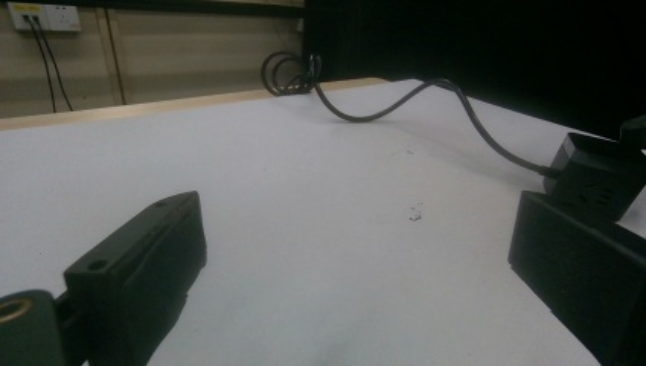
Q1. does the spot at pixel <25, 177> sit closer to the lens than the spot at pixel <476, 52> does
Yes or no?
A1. yes

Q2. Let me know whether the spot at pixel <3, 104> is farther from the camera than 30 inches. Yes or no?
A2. yes

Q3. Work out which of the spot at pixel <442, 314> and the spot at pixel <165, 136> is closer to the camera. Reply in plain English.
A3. I'd say the spot at pixel <442, 314>.

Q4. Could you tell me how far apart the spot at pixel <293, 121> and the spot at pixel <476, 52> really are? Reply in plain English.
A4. roughly 25.4 inches

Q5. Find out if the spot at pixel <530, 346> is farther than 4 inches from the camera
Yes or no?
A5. yes

